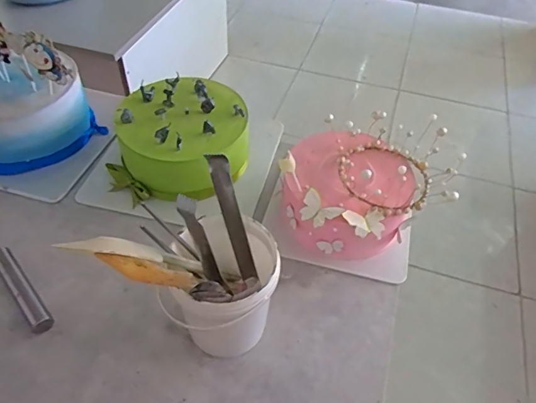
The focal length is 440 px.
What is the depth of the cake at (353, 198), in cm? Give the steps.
Edges: (282, 189), (429, 189)
Actual size ≈ 20.3 cm
Size in pixels = 429 - 282 = 147 px
Distance = focal length × actual size / size in pixels = 440 × 20.3 / 147 = 60.8 cm
